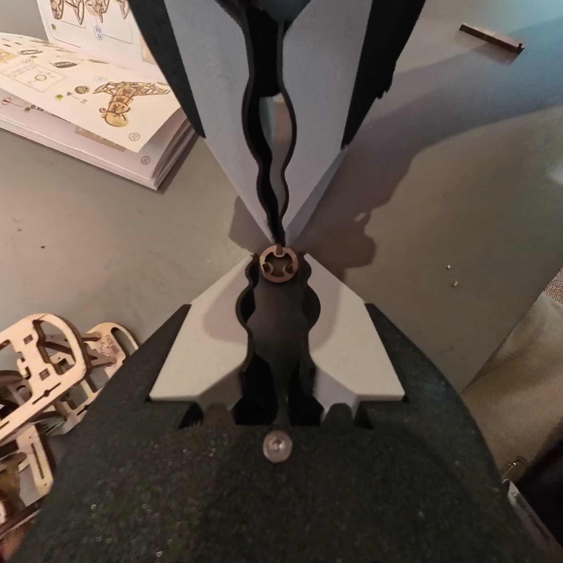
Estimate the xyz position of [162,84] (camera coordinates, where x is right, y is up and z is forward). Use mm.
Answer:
(-88, 146, 176)

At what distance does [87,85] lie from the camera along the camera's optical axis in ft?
0.513

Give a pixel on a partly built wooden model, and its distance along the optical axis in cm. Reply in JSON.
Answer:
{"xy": [45, 374], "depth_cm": 9.7}

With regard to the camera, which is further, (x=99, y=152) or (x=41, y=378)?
(x=99, y=152)

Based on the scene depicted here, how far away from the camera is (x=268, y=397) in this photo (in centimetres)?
13.4

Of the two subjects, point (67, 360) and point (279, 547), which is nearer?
point (279, 547)

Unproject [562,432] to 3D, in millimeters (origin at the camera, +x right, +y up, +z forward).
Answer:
(166, -89, 140)

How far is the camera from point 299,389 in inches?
5.29

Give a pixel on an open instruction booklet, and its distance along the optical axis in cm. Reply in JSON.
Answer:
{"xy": [91, 100], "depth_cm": 15.2}

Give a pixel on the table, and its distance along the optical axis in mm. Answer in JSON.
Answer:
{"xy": [122, 243], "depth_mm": 160}

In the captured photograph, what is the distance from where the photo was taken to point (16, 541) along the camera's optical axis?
3.70 inches

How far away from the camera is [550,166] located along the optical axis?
0.166 meters

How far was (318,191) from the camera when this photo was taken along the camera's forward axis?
11.0 cm

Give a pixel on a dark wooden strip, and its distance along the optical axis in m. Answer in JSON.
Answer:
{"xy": [490, 38], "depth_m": 0.193}

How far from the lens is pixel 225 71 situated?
0.083 m

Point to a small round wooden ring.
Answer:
(279, 265)

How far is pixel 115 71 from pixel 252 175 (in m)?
0.168

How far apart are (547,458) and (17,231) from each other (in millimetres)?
364

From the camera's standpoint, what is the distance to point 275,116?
183mm

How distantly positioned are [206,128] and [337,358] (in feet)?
0.338

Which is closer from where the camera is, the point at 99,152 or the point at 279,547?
the point at 279,547

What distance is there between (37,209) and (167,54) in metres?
0.160
